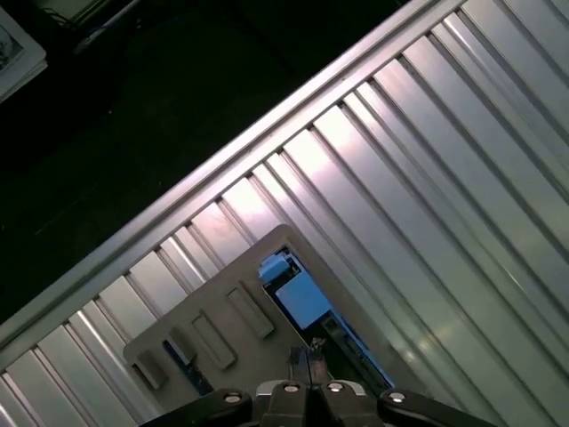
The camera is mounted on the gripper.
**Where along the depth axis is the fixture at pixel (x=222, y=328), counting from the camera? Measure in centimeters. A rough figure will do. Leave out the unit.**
34

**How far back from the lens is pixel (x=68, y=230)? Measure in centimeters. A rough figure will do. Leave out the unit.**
117

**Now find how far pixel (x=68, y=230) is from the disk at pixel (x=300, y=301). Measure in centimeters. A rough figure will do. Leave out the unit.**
122

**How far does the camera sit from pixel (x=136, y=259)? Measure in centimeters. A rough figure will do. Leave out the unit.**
35

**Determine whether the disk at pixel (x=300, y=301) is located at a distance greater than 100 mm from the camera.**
yep

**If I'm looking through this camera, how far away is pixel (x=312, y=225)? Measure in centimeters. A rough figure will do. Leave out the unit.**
35

